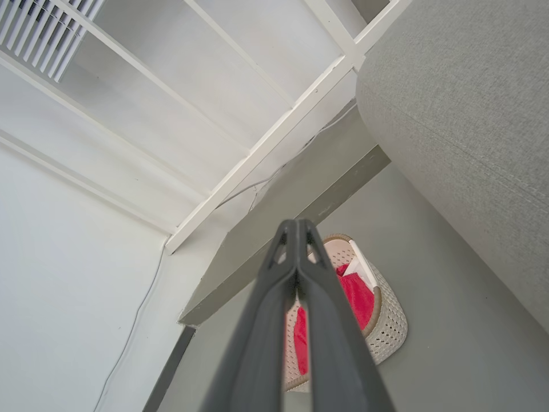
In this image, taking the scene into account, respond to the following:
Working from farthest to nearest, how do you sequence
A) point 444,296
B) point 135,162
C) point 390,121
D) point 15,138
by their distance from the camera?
point 135,162, point 15,138, point 444,296, point 390,121

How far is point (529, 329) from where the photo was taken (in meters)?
0.356

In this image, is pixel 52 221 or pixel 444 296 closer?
pixel 444 296

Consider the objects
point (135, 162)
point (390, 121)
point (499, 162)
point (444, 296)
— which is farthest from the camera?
point (135, 162)

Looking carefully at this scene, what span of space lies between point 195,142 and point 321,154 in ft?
1.546

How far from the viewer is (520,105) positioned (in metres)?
0.189

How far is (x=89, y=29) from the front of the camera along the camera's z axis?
0.630 meters

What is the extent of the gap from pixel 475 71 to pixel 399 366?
453 millimetres

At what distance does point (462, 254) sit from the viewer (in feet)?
1.569

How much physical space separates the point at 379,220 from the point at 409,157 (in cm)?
36.3

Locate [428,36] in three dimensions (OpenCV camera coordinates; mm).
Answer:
(180, -198, 313)

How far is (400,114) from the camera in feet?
1.062

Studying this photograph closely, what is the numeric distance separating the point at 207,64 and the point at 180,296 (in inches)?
31.74

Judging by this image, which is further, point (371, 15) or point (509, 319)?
point (371, 15)

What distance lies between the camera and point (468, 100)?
23.2 centimetres

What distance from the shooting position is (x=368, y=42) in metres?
0.707

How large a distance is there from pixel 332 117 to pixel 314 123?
0.071 m

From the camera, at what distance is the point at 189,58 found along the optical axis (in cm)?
89.8

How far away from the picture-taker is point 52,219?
83.1cm

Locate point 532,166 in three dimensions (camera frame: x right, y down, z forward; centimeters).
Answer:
(17.0, -2.6, 17.3)

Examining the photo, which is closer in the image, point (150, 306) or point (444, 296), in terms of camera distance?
point (444, 296)

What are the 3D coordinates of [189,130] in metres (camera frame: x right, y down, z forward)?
(-0.308, -0.273, 1.028)

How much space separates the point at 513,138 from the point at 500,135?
1.1 centimetres
